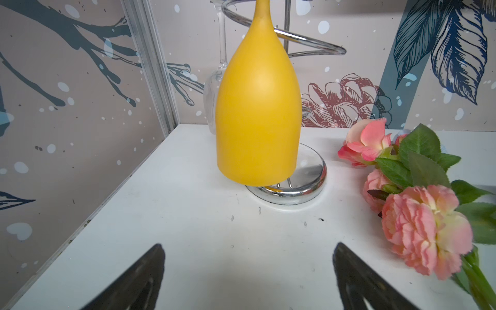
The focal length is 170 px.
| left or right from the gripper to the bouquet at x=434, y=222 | right |
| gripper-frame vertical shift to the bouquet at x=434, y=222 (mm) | down 36 |
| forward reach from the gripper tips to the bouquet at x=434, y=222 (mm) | 51 |
